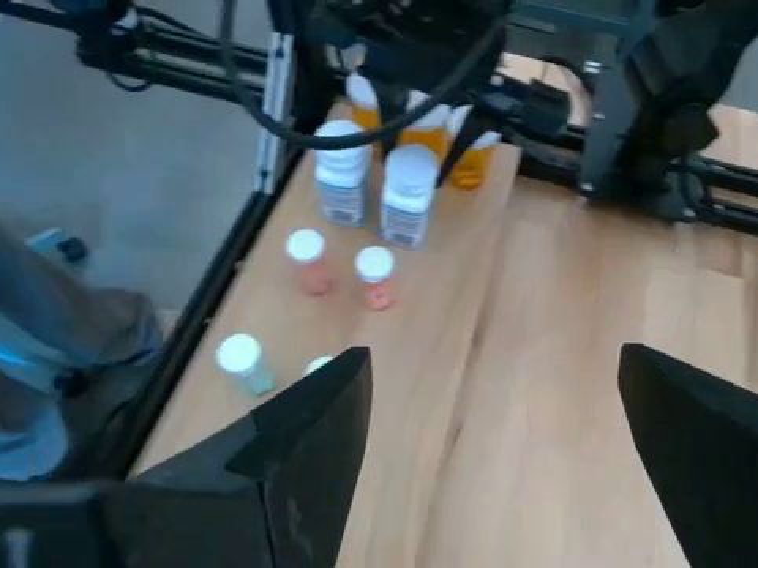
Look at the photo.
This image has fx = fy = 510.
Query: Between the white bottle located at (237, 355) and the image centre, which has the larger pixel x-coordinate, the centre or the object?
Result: the centre
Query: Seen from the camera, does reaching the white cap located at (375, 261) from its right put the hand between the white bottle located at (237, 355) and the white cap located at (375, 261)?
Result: no
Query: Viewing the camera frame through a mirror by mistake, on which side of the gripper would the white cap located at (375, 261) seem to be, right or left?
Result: right
